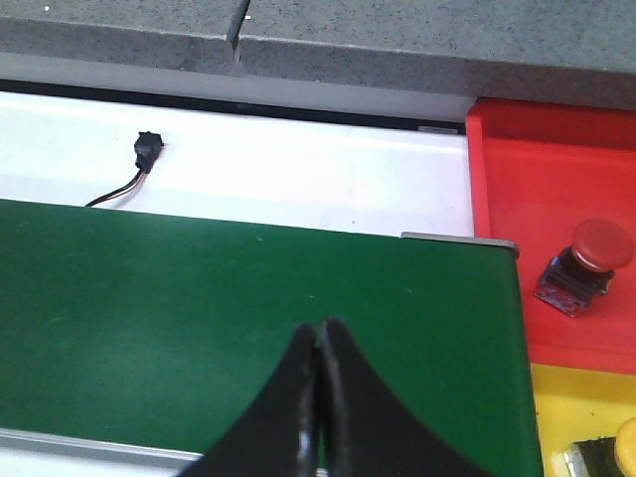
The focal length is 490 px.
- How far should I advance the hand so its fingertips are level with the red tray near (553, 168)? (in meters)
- For the fingertips to be even with the red tray near (553, 168), the arm must advance 0.356 meters.
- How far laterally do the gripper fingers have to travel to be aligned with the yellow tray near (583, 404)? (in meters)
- Taken left-right from the claw, the yellow tray near (583, 404) is located 0.181 meters right.
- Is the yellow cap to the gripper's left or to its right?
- The yellow cap is positioned to the gripper's right.
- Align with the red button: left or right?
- The lateral correction needed for the red button is to the right.
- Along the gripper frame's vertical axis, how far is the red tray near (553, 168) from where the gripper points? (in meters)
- The up/down offset of the red tray near (553, 168) from the tool axis, in the gripper frame, is 0.040 meters down.
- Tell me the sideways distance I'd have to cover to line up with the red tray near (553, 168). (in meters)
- In the left-right direction, the red tray near (553, 168) is displaced from the claw by 0.217 meters right.
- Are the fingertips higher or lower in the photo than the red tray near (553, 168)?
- The fingertips are lower in the photo.
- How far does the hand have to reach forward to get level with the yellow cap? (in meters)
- In the gripper's forward direction, the gap from the tips to the yellow cap measures 0.107 meters.
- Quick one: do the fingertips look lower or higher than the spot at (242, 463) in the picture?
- In the picture, the fingertips appear higher than the spot at (242, 463).
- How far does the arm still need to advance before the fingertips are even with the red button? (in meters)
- Ignoring sideways offset, the red button is ahead of the fingertips along the tool axis by 0.202 meters.
